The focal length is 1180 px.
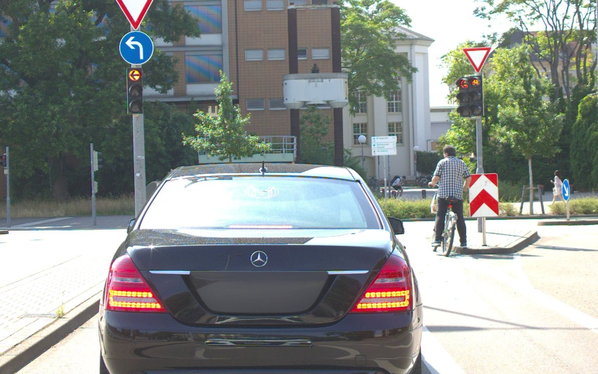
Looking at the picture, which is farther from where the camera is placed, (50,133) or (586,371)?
(50,133)

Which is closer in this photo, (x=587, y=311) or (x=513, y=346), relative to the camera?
(x=513, y=346)

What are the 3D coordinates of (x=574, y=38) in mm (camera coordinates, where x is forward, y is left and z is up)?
(74679, -17374, 9278)

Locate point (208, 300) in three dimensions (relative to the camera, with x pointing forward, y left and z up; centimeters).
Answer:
(601, 46, -57)

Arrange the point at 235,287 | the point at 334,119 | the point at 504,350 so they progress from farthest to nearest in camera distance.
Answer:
the point at 334,119 → the point at 504,350 → the point at 235,287

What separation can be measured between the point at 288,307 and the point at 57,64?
5378cm

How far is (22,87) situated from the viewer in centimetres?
7001

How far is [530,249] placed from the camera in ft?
69.7

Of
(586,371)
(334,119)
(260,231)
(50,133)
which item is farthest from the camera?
(334,119)

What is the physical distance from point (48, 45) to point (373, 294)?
53.7 m

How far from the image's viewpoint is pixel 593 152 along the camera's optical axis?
6874 centimetres

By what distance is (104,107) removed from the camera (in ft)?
196

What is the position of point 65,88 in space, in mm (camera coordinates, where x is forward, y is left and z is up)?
(60057, 11857, 4980)

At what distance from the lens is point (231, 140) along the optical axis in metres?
49.5

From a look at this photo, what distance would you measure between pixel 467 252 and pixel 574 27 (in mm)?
58007

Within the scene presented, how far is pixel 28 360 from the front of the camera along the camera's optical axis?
28.8 ft

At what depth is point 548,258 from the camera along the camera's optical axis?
1943 centimetres

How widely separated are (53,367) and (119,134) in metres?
51.6

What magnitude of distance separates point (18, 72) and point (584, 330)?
51503 mm

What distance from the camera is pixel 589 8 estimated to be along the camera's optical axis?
252 feet

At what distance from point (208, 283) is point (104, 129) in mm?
55157

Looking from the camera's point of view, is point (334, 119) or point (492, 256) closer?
point (492, 256)

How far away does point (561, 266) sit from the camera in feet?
59.1
